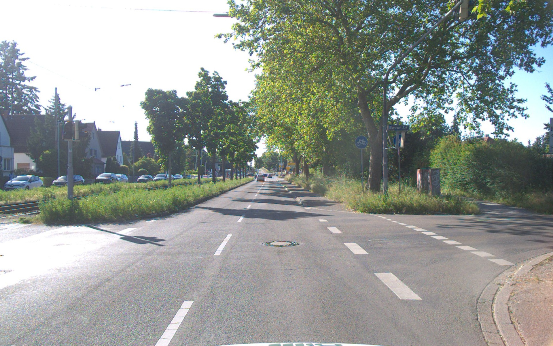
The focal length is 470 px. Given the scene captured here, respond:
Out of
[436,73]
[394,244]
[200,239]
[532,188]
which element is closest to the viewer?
[394,244]

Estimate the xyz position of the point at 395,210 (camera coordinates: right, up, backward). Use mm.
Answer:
(4317, -1469, -17609)

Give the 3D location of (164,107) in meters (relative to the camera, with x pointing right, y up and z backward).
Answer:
(-5.69, 2.93, -22.70)

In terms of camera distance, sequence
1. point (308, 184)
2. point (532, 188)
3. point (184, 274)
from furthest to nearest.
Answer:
point (308, 184) > point (532, 188) > point (184, 274)

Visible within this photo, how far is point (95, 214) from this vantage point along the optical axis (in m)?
14.4

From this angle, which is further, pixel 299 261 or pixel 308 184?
pixel 308 184

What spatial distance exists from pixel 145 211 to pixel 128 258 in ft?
25.7

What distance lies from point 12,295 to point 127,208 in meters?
9.62

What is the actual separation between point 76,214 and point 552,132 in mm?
18523

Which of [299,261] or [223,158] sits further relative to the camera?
[223,158]

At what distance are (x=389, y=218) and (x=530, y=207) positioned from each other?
605 centimetres

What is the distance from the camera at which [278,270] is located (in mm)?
7122

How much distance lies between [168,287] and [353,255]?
11.7 ft

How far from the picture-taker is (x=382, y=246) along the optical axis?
937cm

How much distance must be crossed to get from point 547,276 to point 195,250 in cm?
605

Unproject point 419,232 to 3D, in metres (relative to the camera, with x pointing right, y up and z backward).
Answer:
(3.37, -1.44, -11.35)

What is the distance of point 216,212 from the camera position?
1841 cm

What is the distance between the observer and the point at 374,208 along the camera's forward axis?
18.2 metres

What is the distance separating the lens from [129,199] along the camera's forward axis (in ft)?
53.4

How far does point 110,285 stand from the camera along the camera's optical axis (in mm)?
6285

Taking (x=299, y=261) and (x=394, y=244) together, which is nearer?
(x=299, y=261)

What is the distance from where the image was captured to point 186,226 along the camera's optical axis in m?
13.1

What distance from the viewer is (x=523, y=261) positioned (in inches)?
303
